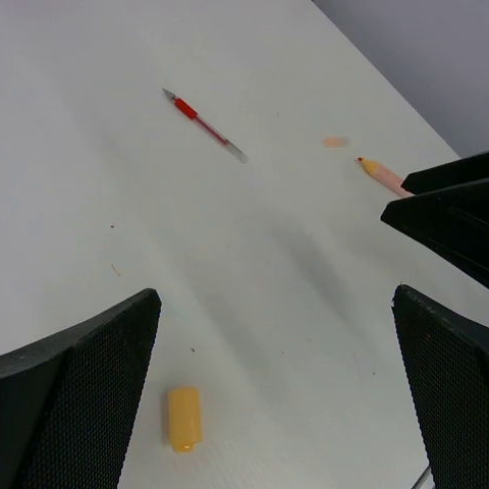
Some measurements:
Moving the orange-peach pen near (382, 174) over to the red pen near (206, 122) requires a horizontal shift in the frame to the left.
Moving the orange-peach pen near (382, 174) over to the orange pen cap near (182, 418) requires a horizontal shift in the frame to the left.
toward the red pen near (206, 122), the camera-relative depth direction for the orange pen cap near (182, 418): farther
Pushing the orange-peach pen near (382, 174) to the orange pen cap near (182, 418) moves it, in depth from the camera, closer
